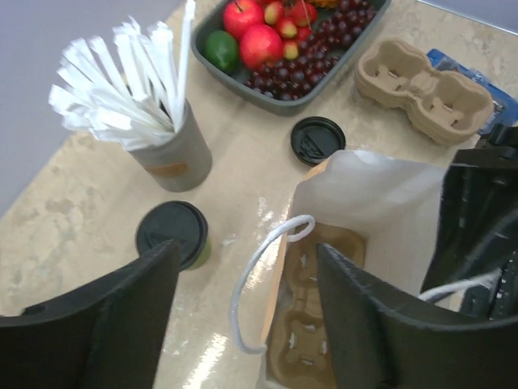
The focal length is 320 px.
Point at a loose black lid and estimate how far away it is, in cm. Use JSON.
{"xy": [317, 139], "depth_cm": 53.5}
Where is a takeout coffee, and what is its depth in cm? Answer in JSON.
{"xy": [171, 233], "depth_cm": 38.3}
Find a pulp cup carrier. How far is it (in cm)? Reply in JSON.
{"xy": [316, 340], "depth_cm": 44.0}
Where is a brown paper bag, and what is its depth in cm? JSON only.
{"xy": [380, 194], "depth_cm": 35.2}
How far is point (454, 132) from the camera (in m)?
0.466
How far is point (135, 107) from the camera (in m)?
0.349
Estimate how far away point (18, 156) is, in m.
0.502
